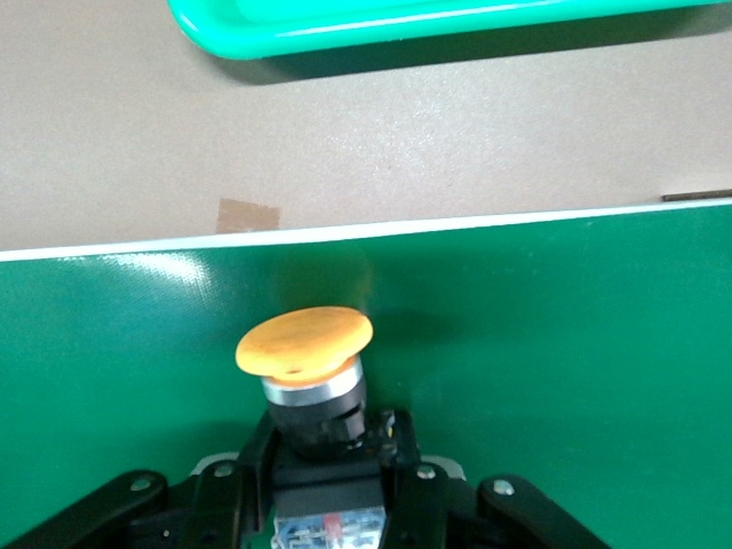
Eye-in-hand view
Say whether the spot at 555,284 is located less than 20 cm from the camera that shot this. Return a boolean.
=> True
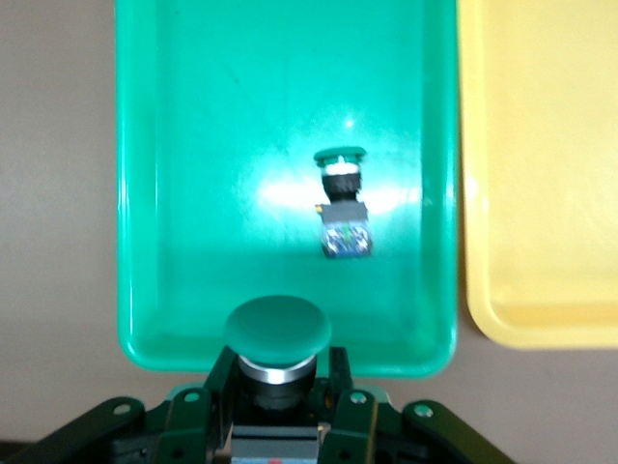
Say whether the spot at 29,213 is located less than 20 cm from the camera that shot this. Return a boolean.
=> False
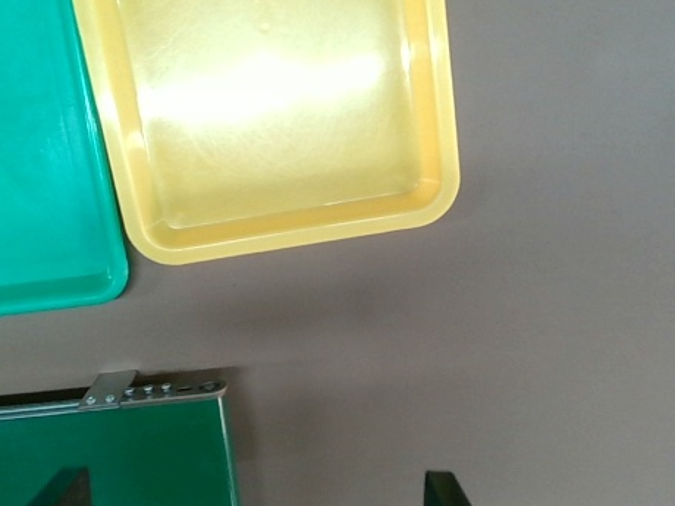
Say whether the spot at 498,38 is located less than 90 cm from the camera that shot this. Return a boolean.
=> True
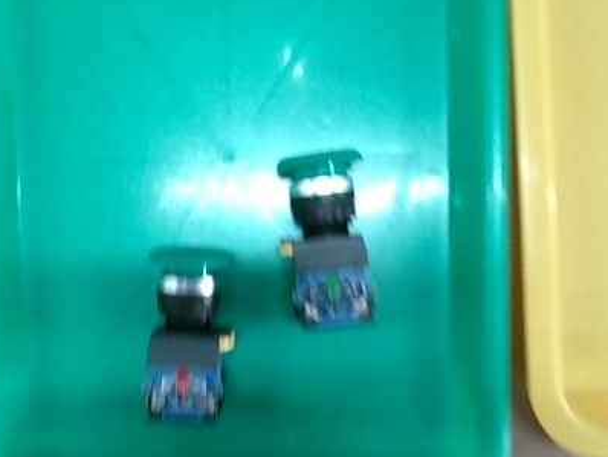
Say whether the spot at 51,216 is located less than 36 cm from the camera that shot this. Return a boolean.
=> True
